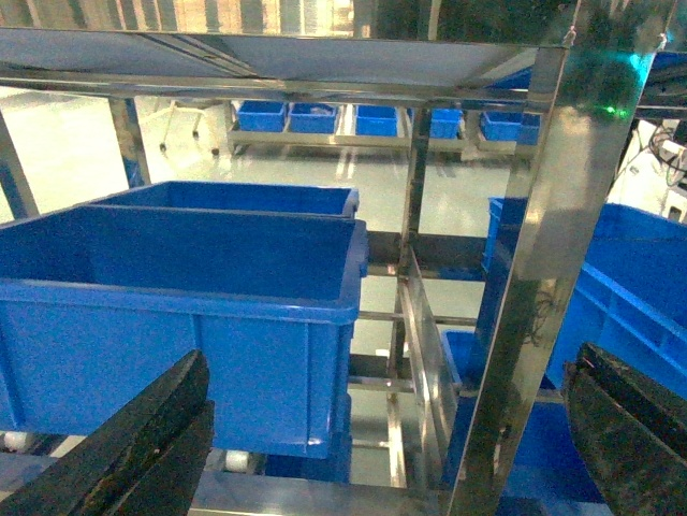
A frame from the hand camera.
1. Let me check the distance from pixel [561, 31] to pixel [318, 338]. Use mm. Roughly is fine. Number only.
275
2. Of pixel [318, 338] and pixel [571, 280], which lies nearer to the camera?
pixel [571, 280]
3. Work out how far pixel [604, 145] is from pixel [571, 280]. Use mm. Roughly is fine. Number only.
74
4. Given pixel [176, 300] and pixel [604, 145], return the one closer to the camera.
pixel [604, 145]
5. What's the depth to pixel [243, 340]? Use mm. Roughly is fine. Number only.
376
